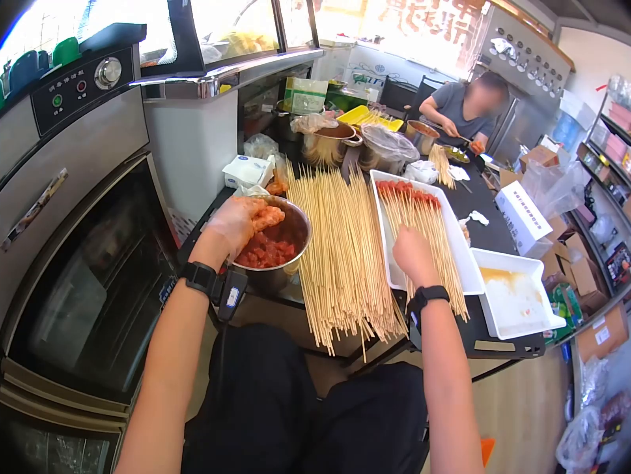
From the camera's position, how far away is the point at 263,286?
44.4cm

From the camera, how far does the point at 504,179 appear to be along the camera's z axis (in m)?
0.96

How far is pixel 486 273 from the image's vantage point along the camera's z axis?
0.54 meters

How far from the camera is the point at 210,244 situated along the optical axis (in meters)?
0.30

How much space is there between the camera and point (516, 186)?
90.2 centimetres

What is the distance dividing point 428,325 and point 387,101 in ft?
7.54

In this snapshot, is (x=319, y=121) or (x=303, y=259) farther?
(x=319, y=121)

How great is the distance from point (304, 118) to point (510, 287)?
0.78m

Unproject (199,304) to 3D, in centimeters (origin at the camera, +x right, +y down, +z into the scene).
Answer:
(-14.8, 8.5, 27.6)

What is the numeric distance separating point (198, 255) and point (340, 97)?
1124 millimetres

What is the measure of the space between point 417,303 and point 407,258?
0.08m

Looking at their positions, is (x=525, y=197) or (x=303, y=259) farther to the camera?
(x=525, y=197)

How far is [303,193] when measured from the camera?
60.2 centimetres

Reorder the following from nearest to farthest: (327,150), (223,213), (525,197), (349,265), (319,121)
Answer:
(223,213) → (349,265) → (319,121) → (327,150) → (525,197)

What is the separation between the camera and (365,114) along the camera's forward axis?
1.06m

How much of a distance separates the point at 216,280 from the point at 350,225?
1.082ft

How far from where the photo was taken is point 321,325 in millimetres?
394

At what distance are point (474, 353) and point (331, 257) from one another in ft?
1.25

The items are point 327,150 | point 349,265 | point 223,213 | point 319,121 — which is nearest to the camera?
point 223,213

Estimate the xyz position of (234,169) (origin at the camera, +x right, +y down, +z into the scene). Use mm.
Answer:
(-205, -170, 573)

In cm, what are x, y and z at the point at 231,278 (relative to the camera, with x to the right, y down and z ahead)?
(-11.5, 5.7, 31.6)

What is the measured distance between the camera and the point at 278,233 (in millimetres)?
476
